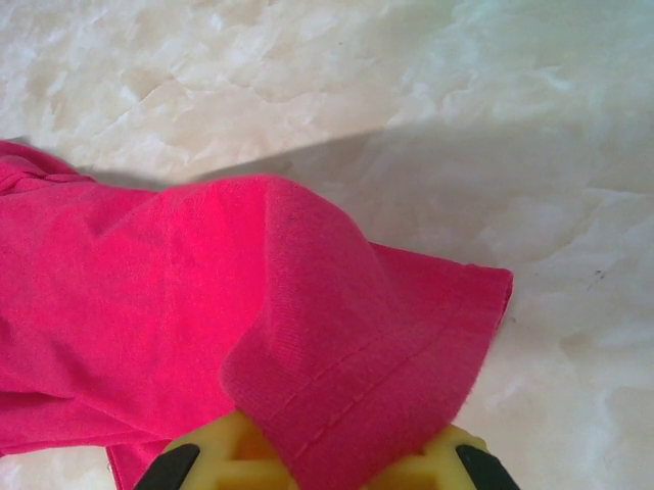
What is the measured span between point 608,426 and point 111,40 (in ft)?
1.341

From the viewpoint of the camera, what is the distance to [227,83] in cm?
26.7

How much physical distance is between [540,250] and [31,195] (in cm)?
32.0

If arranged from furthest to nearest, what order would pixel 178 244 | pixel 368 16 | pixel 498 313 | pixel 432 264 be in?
pixel 368 16, pixel 178 244, pixel 432 264, pixel 498 313

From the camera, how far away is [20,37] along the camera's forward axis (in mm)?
375

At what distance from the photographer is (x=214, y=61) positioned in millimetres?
277

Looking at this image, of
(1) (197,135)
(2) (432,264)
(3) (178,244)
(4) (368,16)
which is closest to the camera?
(2) (432,264)

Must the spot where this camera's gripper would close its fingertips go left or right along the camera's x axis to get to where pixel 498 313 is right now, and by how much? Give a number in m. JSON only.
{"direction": "right", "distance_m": 0.070}

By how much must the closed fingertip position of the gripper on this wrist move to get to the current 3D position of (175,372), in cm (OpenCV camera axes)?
(-8.0, 2.9, 11.5)

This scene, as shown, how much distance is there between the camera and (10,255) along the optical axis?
0.890 feet

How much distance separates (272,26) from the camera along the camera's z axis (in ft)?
0.872

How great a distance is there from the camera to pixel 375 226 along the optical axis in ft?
0.673

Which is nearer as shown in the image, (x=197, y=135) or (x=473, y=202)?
(x=473, y=202)

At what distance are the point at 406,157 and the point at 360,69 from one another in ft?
0.214

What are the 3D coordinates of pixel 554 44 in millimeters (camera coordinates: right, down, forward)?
(112, -101, 197)

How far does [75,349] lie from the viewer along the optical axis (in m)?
0.239

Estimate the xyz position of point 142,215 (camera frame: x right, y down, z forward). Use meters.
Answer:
(-0.106, -0.019, 0.230)

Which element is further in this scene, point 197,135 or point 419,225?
point 197,135

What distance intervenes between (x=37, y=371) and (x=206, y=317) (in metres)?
0.128

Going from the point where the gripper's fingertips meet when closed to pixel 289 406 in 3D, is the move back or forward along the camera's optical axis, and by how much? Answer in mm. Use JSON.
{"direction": "back", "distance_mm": 17}

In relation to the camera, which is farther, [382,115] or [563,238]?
[382,115]

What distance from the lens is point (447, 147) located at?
203 mm

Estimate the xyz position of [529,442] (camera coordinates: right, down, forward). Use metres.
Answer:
(0.081, 0.077, 0.159)

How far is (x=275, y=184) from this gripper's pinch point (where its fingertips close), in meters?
0.101

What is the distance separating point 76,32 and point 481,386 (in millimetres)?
416

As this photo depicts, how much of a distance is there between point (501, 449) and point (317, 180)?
0.155 m

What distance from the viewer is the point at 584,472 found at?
15.1 centimetres
